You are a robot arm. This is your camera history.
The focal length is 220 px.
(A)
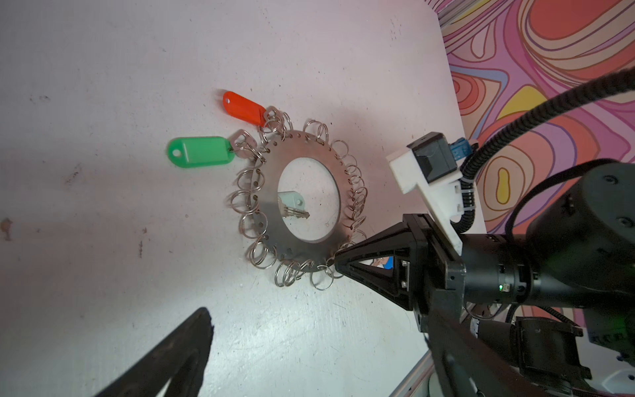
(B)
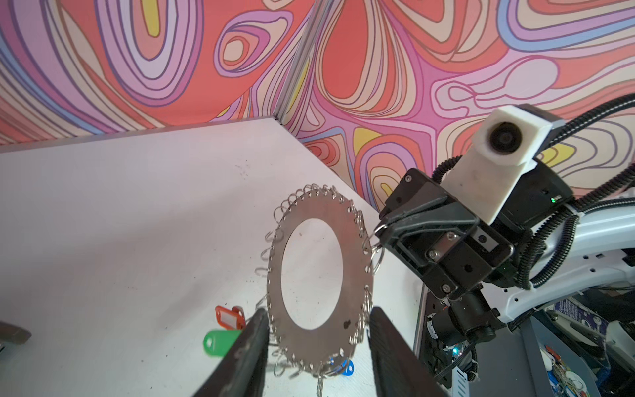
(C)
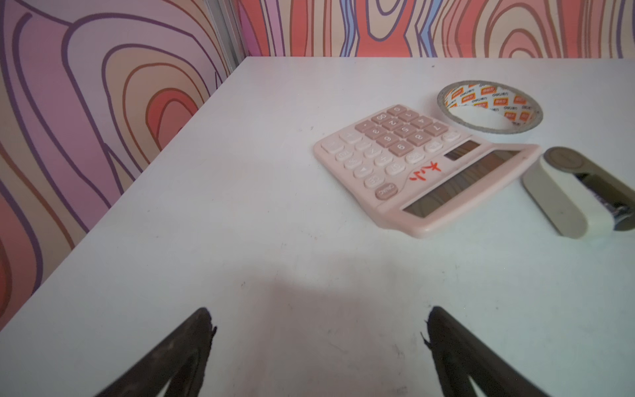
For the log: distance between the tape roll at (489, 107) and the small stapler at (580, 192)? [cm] 13.3
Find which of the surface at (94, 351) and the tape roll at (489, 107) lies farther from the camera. tape roll at (489, 107)
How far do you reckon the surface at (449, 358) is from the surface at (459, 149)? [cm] 15.6
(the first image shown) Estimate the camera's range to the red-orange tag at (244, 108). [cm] 20.0
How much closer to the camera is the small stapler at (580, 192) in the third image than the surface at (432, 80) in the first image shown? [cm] 37.9
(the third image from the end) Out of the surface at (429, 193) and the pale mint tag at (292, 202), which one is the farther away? pale mint tag at (292, 202)
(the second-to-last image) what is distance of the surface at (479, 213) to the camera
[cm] 18.8
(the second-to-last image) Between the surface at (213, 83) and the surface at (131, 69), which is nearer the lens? surface at (131, 69)
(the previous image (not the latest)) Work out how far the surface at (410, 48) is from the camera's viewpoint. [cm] 62.2
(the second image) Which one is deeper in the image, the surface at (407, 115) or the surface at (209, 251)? surface at (407, 115)
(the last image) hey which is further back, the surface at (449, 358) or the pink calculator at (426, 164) pink calculator at (426, 164)
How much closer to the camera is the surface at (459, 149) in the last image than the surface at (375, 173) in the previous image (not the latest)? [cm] 60.1
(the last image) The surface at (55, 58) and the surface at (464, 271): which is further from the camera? surface at (55, 58)
